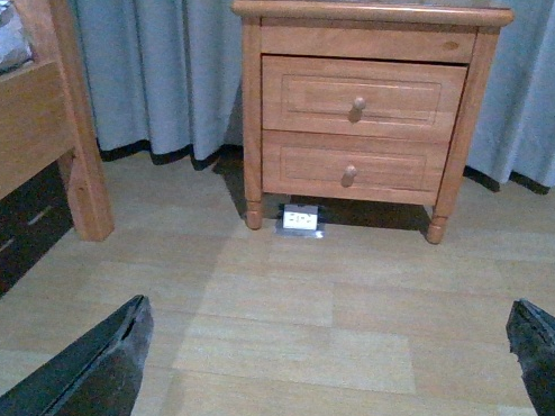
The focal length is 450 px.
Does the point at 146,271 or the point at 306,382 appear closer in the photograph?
the point at 306,382

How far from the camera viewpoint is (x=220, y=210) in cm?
113.5

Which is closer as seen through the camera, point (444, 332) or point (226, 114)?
point (444, 332)

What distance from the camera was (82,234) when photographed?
1002 mm

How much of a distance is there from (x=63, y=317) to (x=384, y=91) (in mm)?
715

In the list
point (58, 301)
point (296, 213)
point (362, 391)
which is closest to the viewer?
point (362, 391)

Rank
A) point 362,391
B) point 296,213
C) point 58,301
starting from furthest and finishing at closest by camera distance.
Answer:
point 296,213 > point 58,301 > point 362,391

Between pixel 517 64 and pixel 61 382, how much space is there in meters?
1.212

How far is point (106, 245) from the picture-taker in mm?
1004

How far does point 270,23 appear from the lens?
31.16 inches

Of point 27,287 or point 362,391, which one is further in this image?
point 27,287

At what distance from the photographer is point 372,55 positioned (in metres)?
0.798

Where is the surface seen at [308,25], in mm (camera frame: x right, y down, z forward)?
(54, -317, 786)

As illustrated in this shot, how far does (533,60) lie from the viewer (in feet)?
3.354

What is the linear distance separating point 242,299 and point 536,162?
2.879 feet

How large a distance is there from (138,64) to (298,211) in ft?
1.950

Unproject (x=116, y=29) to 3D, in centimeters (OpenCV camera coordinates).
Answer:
(-40.8, -45.0, 115.2)

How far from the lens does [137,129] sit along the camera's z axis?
1.326 metres

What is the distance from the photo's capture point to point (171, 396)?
66.8 cm

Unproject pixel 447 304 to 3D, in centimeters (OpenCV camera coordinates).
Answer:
(32.6, 18.4, 84.5)

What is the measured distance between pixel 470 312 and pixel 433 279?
107 mm

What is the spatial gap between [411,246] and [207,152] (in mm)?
605

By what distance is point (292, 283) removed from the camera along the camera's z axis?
897 millimetres
